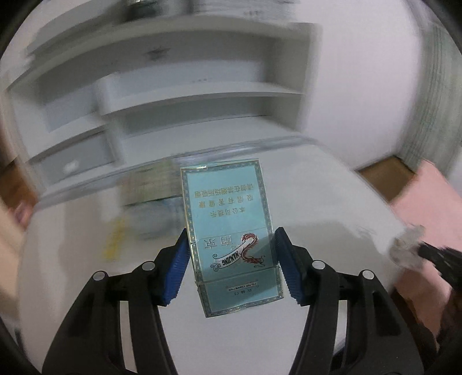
For a 2.3 centimetres opening, is the flat pale-blue cigarette carton at column 231, row 228 narrow enough? Write 1 for yes and 0 for no.

0

Pick the nearer of the flat pale-blue cigarette carton at column 231, row 228 and the white tabletop at column 317, row 207.

flat pale-blue cigarette carton

